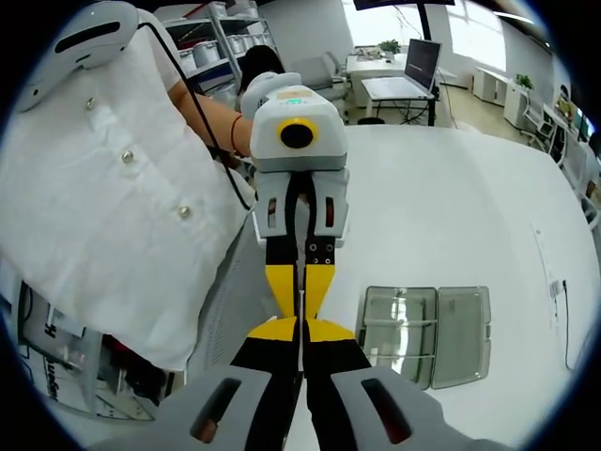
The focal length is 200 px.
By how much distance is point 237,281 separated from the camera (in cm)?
27.8

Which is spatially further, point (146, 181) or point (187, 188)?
point (187, 188)

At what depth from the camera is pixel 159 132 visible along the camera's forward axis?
0.516 ft

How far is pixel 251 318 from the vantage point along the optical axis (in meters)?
0.284

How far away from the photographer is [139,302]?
0.427 feet

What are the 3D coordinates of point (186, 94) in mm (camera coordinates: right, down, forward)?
(-204, -239, 246)

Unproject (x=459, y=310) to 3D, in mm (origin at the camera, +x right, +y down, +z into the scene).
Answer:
(259, 133, 227)

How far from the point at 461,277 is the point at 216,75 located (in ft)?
9.820

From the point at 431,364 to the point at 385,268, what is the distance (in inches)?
7.77

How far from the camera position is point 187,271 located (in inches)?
7.05

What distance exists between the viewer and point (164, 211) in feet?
0.521

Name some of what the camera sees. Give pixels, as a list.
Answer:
- open clear plastic box (427, 333)

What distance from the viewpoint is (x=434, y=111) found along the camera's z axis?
0.682 m

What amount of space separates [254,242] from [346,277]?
0.584 ft

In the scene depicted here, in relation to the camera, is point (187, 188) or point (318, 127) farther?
point (187, 188)

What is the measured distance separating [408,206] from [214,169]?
0.399 meters

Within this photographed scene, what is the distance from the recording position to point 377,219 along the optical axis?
409 mm

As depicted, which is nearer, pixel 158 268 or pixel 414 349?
pixel 158 268
